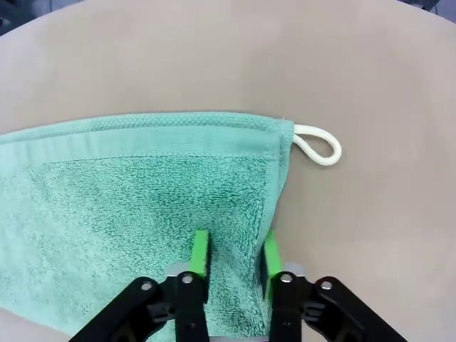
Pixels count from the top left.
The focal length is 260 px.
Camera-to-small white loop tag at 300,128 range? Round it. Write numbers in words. fourteen centimetres
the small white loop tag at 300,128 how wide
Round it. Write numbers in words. two centimetres
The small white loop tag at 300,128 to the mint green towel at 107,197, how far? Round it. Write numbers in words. thirteen centimetres
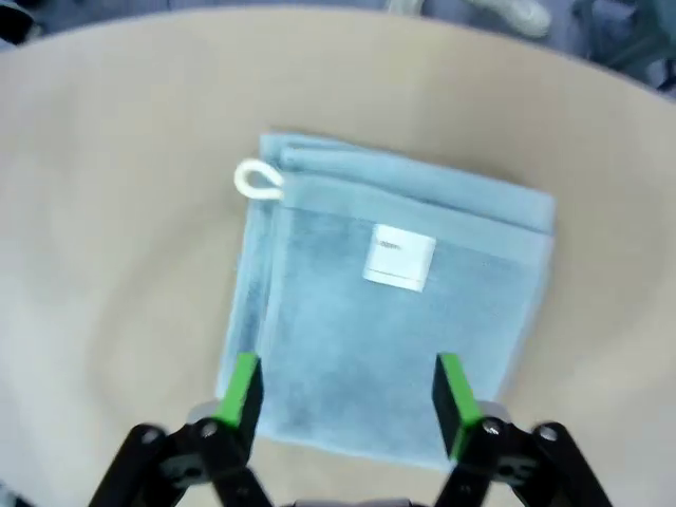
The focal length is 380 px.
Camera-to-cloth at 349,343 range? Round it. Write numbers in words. twenty-two centimetres
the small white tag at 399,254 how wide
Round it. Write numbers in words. three centimetres
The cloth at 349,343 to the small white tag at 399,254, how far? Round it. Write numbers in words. six centimetres
